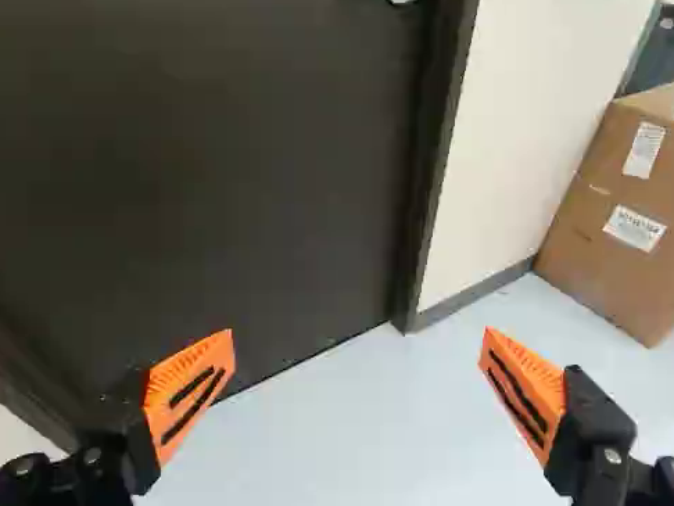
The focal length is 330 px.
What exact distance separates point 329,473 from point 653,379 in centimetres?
104.3

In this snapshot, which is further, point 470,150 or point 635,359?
point 635,359

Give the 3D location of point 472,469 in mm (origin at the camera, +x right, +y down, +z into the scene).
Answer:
(337, 540, 791)

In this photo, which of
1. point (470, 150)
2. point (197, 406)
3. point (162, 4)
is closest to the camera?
point (197, 406)

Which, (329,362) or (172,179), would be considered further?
(329,362)

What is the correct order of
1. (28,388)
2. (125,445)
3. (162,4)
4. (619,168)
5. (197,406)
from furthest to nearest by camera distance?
(619,168) > (28,388) > (162,4) > (197,406) > (125,445)

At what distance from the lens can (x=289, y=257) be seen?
32.56 inches

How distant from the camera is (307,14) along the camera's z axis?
551 millimetres

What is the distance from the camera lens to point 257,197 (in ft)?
2.328

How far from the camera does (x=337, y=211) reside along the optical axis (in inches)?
32.34

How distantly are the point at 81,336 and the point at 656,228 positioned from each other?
1.547 meters

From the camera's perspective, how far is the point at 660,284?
3.245ft

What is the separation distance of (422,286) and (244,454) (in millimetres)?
675

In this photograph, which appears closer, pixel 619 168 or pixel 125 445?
pixel 125 445

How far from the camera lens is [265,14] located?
1.728ft

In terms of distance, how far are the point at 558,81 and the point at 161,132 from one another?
0.930 meters

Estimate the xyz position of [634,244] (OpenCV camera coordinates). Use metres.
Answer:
(0.967, -0.027, 1.025)

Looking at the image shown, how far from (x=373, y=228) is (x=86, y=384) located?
76.0 centimetres

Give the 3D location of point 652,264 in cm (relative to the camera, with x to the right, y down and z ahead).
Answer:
(100.1, 3.5, 99.3)

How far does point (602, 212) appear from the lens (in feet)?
3.548

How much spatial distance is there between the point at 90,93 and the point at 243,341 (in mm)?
634

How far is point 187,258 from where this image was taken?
28.12 inches

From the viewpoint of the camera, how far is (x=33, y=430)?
0.658 meters
